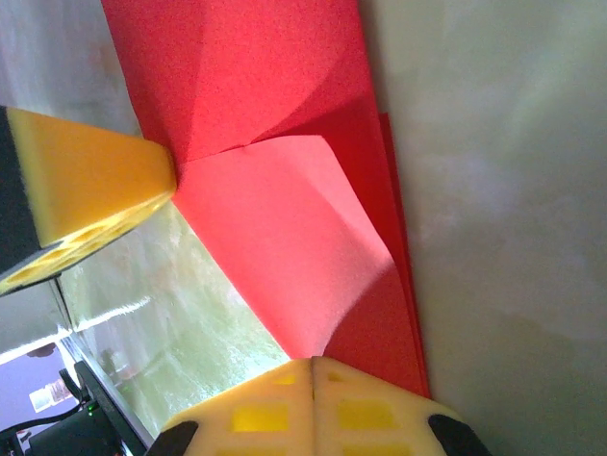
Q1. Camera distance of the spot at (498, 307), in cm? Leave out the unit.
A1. 5.6

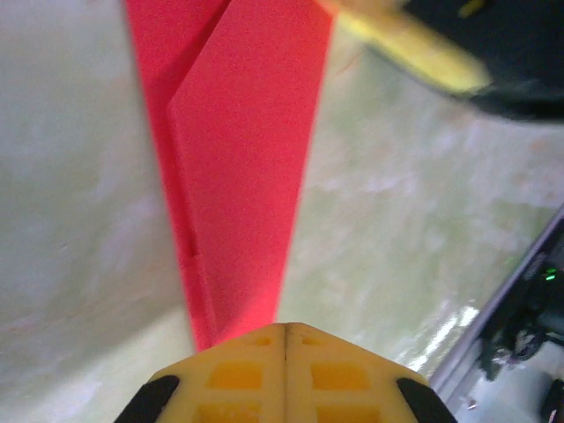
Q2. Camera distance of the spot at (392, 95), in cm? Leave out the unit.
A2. 14.2

